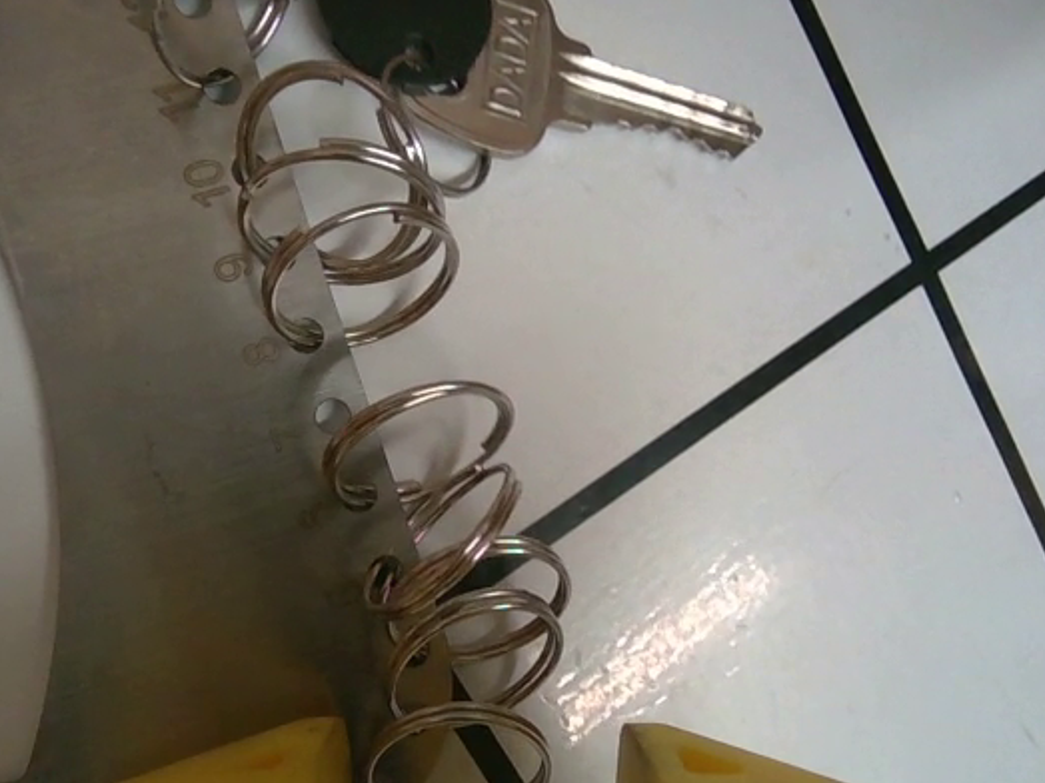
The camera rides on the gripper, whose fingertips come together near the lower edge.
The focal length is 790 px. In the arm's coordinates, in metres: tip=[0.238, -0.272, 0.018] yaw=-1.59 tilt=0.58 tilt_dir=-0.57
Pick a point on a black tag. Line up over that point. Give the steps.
Black tag: at (406, 28)
Spot straight below the gripper: (459, 736)
Error right in the picture ≈ -0.009 m
Error up in the picture ≈ 0.090 m
Picture right, in the arm's axes = (cos(yaw), sin(yaw)) = (cos(-1.59), sin(-1.59)) = (-0.019, -1.000)
Picture up, in the arm's axes = (-sin(yaw), cos(yaw)) = (1.000, -0.019)
Move = error right × picture right + error up × picture up = -0.009 × (-0.019, -1.000) + 0.090 × (1.000, -0.019) = (0.090, 0.007) m
Goal = tip + move = (0.238, -0.272) + (0.090, 0.007) = (0.328, -0.265) m
Distance to move = √(0.090² + 0.007²) = 0.090 m
Lined up before moving (within 0.02 m)? 0.090 ≥ 0.02, so no
